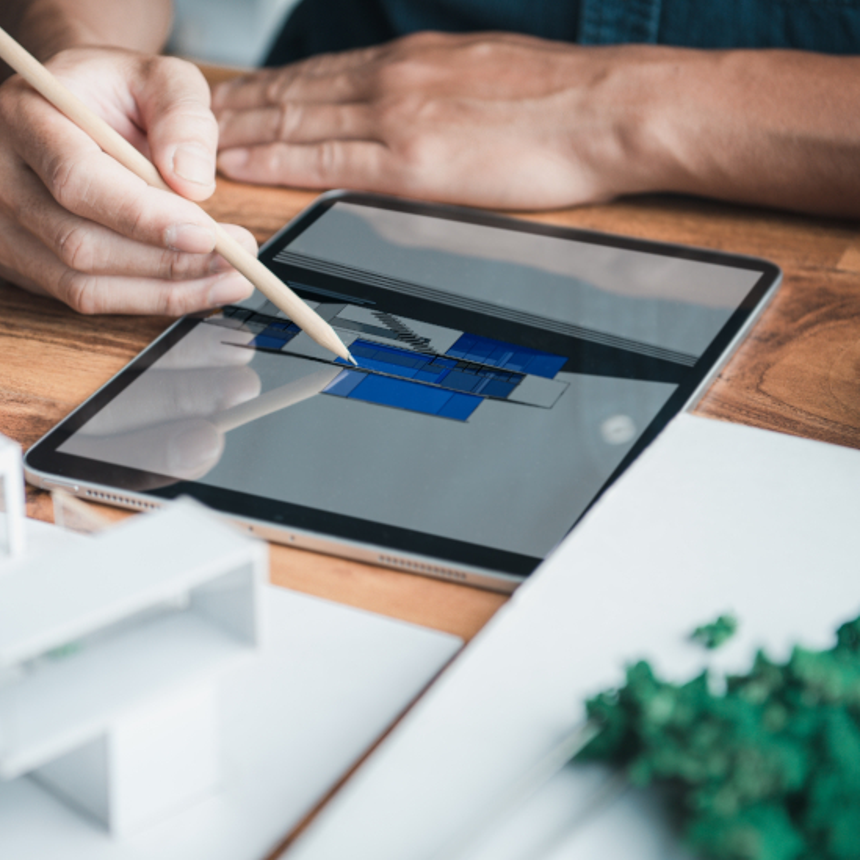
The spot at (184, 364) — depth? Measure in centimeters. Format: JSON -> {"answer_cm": 63.2}
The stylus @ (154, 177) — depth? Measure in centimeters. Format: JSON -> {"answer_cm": 65.5}
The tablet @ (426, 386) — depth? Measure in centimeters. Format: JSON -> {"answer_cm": 61.9}
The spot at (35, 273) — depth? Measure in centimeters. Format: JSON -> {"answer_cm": 67.7}
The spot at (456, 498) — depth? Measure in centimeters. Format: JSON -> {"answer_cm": 55.5}
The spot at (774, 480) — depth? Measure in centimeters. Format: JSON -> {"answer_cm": 55.8}
